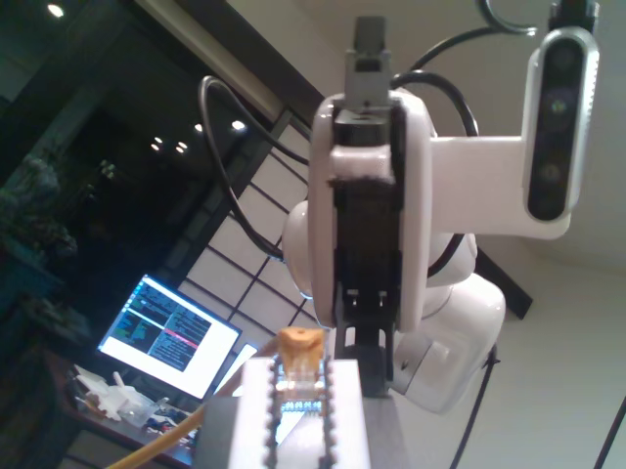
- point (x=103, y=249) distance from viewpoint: 224.4cm
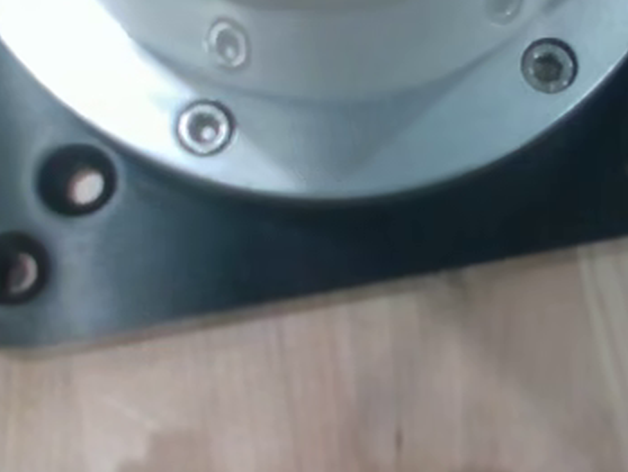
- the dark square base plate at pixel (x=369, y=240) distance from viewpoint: 16.5cm
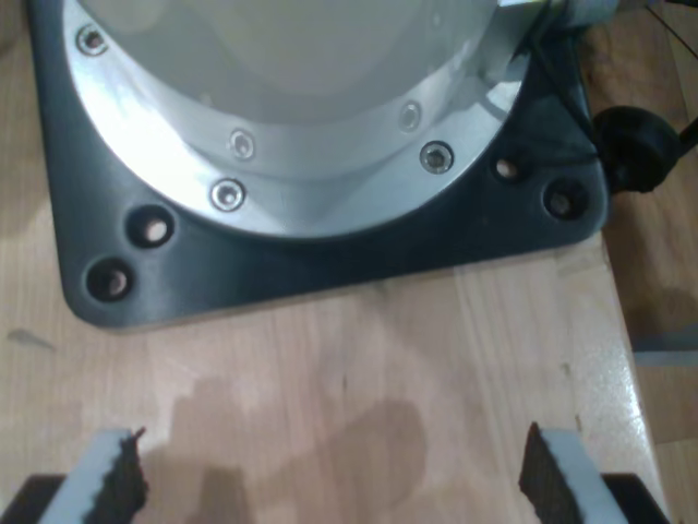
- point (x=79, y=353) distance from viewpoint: 17.6cm
